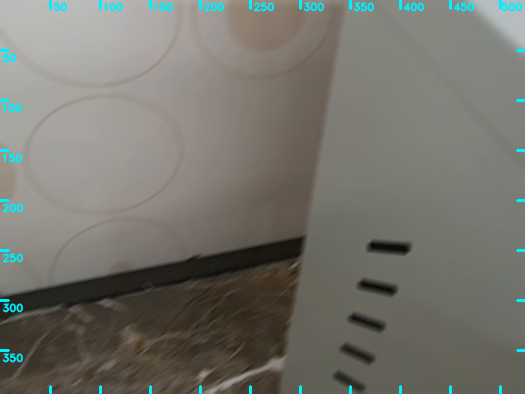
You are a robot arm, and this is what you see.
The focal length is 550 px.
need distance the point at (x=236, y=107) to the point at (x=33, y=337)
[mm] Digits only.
214
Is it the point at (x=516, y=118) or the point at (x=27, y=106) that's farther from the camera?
point at (x=27, y=106)
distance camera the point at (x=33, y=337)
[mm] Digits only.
465
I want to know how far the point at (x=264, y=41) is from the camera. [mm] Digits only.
427
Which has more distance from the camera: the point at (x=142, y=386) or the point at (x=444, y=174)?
point at (x=142, y=386)
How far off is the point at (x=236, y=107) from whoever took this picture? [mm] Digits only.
462
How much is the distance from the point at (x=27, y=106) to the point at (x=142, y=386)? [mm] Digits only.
197
